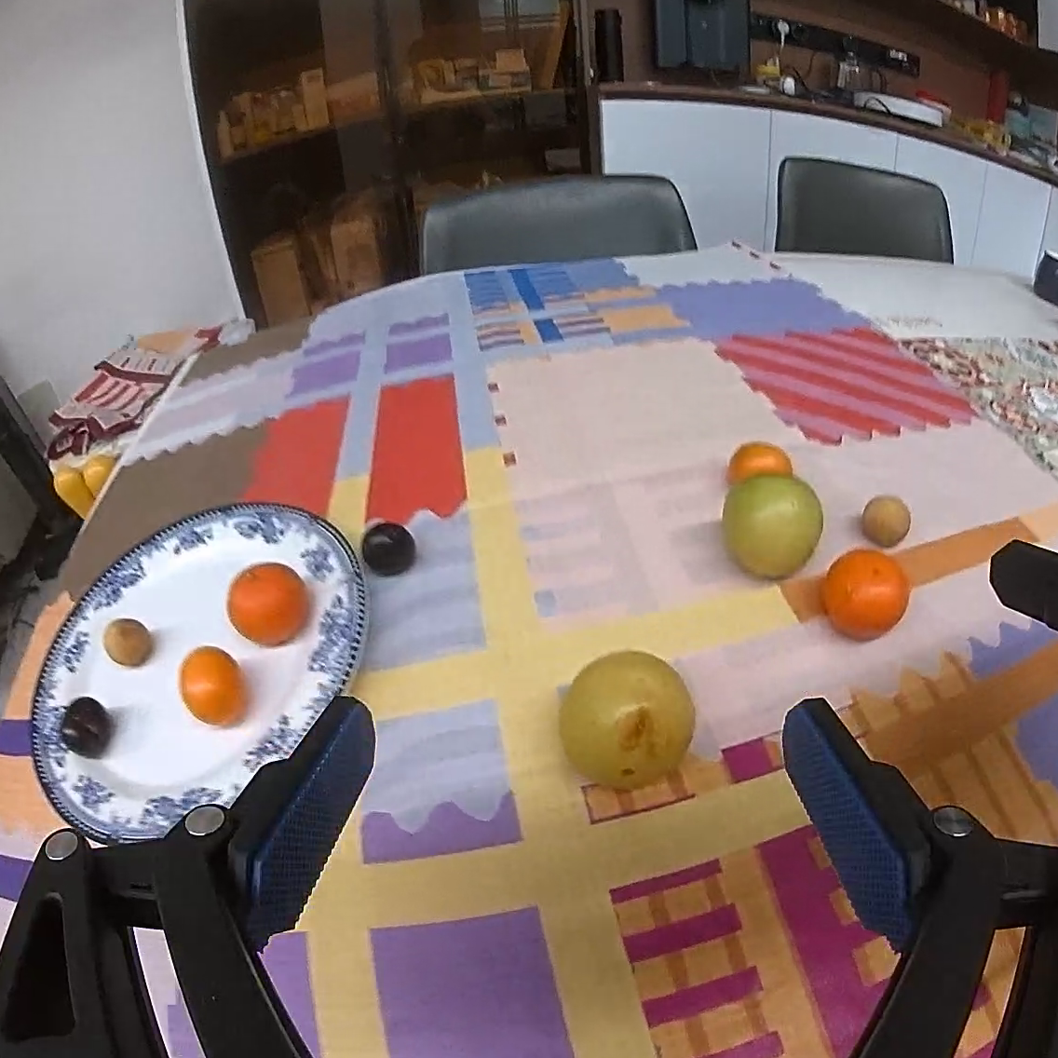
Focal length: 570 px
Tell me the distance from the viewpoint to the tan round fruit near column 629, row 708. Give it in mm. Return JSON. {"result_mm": 173}
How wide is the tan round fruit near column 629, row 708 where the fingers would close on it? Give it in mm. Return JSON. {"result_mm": 45}
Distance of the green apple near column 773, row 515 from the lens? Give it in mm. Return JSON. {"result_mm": 241}
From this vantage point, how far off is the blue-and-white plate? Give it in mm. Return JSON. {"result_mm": 197}
